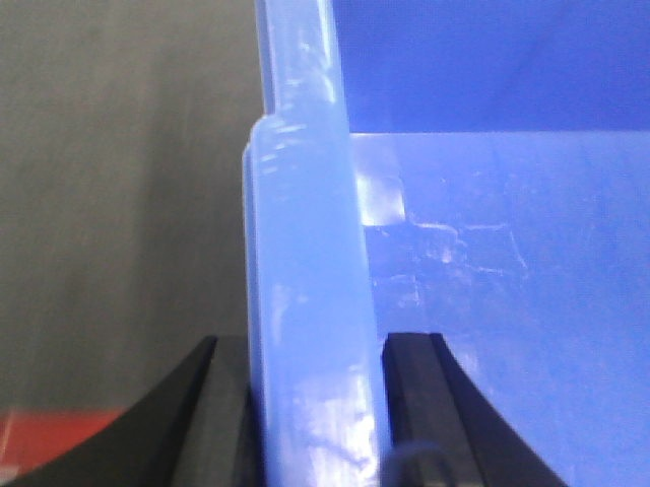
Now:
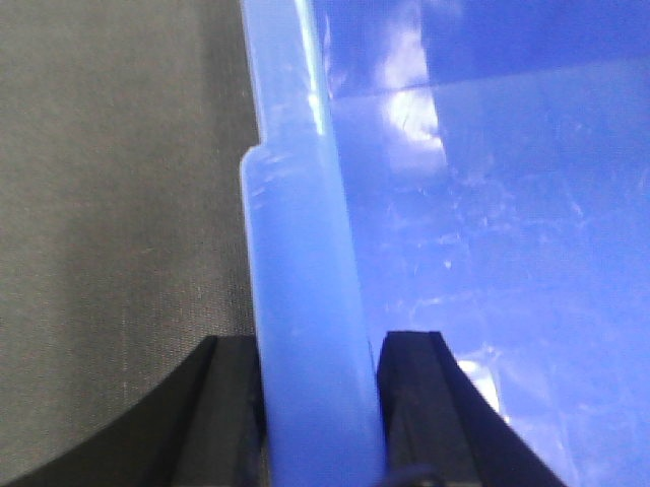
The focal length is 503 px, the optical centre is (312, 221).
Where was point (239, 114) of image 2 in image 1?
[196, 143]
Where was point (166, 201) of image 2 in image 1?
[138, 188]
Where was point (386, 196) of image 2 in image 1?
hidden
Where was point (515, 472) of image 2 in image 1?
on the gripper
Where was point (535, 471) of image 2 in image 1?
on the gripper
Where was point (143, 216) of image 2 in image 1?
[121, 195]
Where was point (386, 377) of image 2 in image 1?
on the gripper
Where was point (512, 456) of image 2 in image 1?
on the gripper
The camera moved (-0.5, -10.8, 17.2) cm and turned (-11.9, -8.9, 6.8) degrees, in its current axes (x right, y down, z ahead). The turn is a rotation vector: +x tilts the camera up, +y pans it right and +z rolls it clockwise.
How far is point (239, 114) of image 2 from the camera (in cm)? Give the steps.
In image 1: (196, 143)
Lens distortion: small
Corrected for the turn = (196, 143) rotated by (11.9, 8.9, -6.8) degrees = (257, 45)
Shift in y = 45 - 114 = -69 px
Pixels from centre = 45 - 221 = -176 px
Depth = (focal length * move down - pixels from centre * move ahead) / shift = (503 * (-10.8) - (-176) * 17.2) / (-69) = (-5432.4 - (-3027.2)) / (-69) = -2405.2 / (-69) = 34.9 cm
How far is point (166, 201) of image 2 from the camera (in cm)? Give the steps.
In image 1: (138, 188)
Lens distortion: small
Corrected for the turn = (138, 188) rotated by (11.9, 8.9, -6.8) degrees = (209, 100)
Shift in y = 100 - 201 = -101 px
Pixels from centre = 100 - 221 = -121 px
Depth = (focal length * move down - pixels from centre * move ahead) / shift = (503 * (-10.8) - (-121) * 17.2) / (-101) = (-5432.4 - (-2081.2)) / (-101) = -3351.2 / (-101) = 33.2 cm
